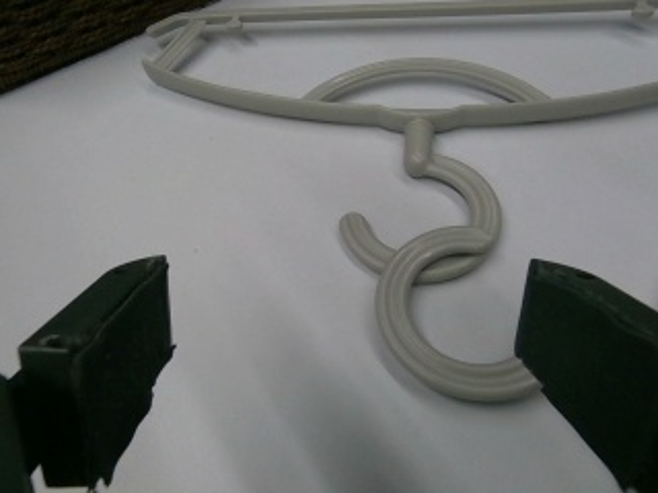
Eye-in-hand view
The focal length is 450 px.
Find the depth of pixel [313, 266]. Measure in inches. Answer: ~7.1 inches
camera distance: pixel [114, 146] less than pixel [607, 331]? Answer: No
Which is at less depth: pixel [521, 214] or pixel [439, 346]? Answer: Pixel [439, 346]
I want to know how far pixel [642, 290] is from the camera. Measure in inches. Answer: ~6.5 inches
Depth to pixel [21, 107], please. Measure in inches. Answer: ~10.7 inches
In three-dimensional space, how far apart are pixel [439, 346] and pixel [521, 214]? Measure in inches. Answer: ~2.8 inches
